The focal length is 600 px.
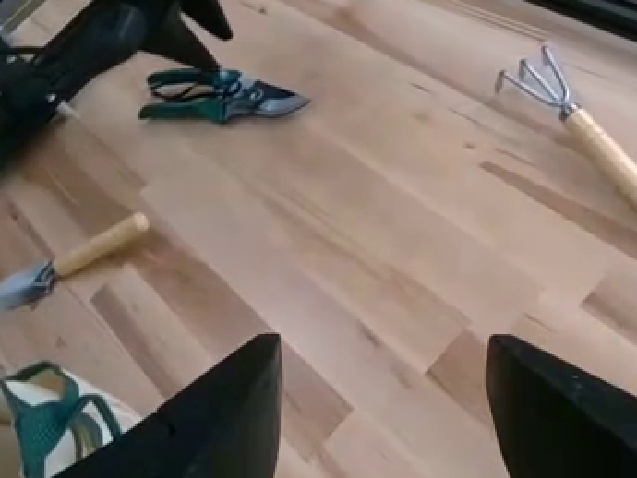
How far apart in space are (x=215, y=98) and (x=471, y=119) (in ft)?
0.741

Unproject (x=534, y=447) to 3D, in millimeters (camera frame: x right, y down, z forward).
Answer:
(31, 30, 84)

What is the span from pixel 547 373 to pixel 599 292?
294 millimetres

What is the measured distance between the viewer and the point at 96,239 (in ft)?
1.599

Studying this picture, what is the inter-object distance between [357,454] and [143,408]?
0.164 metres

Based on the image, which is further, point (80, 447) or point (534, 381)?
point (80, 447)

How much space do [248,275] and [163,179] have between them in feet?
0.455

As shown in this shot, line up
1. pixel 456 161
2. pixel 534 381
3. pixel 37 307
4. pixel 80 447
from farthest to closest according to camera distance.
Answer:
pixel 37 307 → pixel 456 161 → pixel 80 447 → pixel 534 381

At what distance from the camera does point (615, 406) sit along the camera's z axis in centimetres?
7.3

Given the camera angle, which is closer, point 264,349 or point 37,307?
point 264,349

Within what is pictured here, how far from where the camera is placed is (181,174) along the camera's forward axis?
0.517 m

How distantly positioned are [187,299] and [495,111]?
0.268 m

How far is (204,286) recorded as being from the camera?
17.85 inches

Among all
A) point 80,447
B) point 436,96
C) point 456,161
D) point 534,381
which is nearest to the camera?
point 534,381

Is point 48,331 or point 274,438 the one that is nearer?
point 274,438

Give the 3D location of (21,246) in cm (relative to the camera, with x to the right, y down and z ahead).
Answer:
(-27.1, 0.7, 55.0)

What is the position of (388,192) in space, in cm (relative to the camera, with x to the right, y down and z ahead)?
(5.1, -3.3, 43.2)

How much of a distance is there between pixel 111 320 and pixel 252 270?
12.3 centimetres

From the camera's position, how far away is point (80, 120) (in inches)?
23.78

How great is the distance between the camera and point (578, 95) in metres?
0.412

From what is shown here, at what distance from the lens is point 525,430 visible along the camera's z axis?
8.7cm

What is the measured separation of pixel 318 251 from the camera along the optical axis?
0.430m

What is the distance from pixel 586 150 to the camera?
37.9 centimetres
